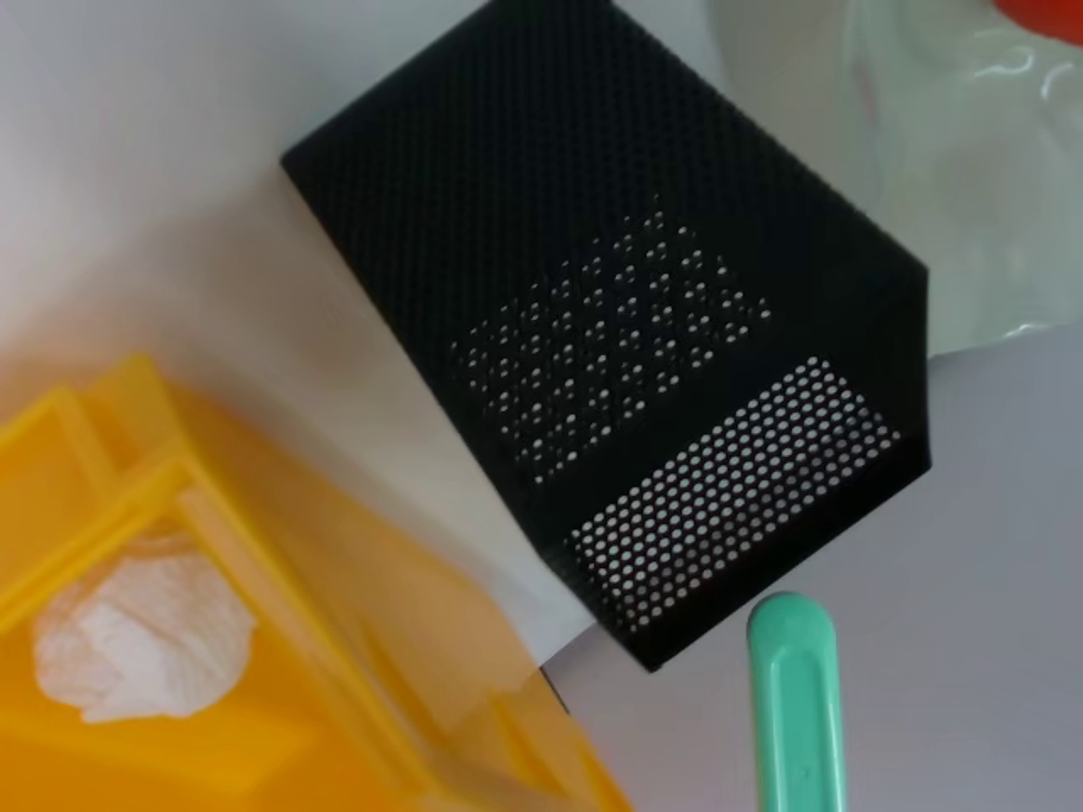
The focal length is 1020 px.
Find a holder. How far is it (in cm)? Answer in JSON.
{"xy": [643, 339], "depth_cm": 16.0}
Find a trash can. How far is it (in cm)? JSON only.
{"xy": [220, 765], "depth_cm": 35.5}
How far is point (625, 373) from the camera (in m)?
0.158
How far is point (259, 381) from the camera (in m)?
0.251
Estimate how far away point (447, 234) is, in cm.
18.6
